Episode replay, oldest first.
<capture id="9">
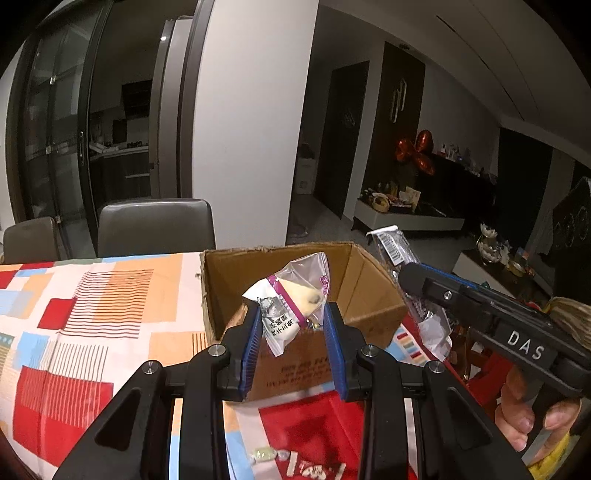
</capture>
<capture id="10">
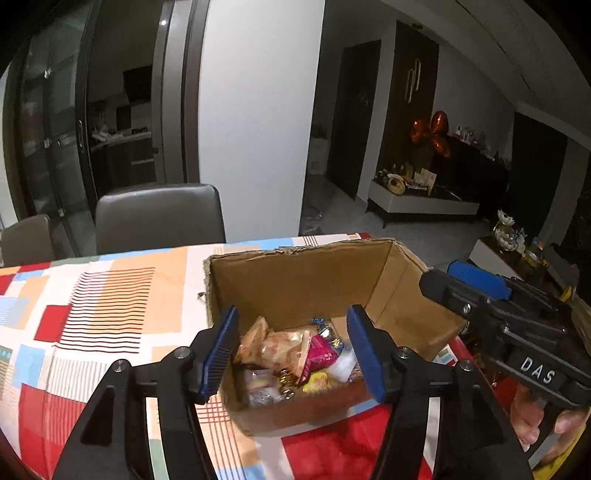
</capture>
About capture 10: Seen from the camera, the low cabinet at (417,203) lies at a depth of 2.145 m.
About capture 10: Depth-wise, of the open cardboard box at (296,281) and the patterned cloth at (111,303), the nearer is the open cardboard box.
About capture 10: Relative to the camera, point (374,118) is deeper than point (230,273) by 1.859 m.
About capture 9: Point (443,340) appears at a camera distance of 0.141 m.
